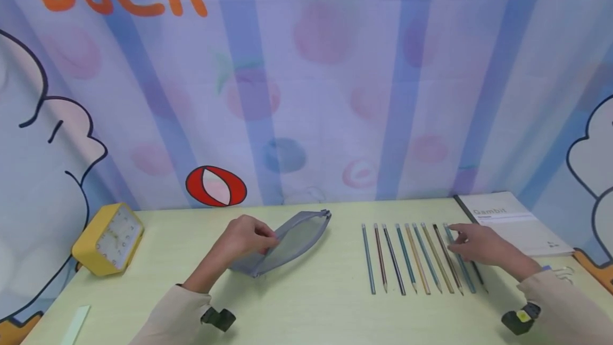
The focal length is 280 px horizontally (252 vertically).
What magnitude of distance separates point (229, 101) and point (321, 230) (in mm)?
338

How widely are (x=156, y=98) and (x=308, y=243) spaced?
426mm

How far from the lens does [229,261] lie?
1.336 ft

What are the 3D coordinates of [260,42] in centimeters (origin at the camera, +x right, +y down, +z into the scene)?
(-7.8, -24.3, 47.3)

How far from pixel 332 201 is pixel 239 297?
33.8 cm

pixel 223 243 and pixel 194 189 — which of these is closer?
pixel 223 243

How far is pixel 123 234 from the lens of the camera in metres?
0.589

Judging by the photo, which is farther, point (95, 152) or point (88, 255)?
point (95, 152)

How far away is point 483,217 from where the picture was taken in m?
0.641

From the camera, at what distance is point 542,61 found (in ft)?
1.680

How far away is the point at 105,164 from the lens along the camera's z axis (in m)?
0.615

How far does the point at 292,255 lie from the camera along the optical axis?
525 mm

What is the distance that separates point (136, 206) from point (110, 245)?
0.582ft

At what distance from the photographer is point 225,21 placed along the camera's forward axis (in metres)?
0.447

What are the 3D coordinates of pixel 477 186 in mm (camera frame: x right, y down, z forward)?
(432, 41, 690)

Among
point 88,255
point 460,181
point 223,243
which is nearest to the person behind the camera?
point 223,243

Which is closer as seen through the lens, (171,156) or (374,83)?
(374,83)

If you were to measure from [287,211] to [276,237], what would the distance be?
185 mm

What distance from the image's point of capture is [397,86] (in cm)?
52.1

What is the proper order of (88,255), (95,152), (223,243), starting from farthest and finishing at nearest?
(95,152), (88,255), (223,243)

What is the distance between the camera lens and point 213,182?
2.149ft

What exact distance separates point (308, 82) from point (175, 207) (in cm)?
47.8

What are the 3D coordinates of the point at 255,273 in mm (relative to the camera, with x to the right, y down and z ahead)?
(-87, 190, 467)
